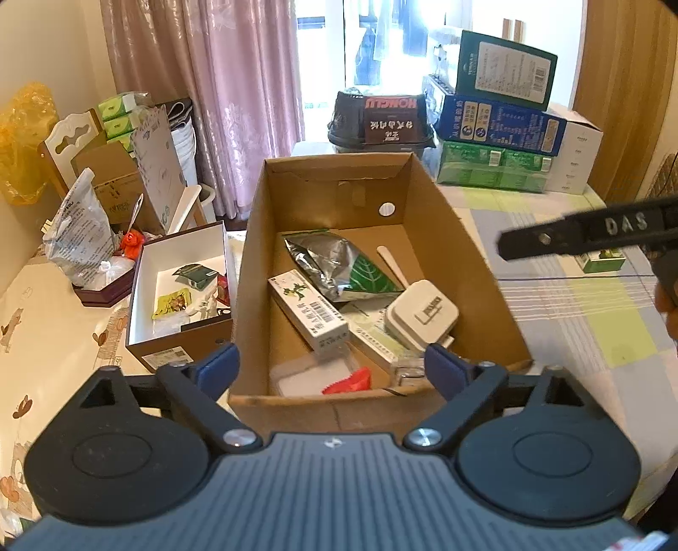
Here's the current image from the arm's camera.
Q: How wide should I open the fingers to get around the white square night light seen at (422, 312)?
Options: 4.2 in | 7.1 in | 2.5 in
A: 2.5 in
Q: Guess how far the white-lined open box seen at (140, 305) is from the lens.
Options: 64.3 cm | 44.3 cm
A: 64.3 cm
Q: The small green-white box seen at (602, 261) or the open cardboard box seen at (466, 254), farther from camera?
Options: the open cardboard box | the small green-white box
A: the small green-white box
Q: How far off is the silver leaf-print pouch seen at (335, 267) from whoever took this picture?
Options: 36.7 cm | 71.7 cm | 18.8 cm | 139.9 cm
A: 36.7 cm
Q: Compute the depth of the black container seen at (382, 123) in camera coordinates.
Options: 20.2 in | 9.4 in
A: 20.2 in
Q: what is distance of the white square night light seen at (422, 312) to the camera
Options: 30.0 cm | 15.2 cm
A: 30.0 cm
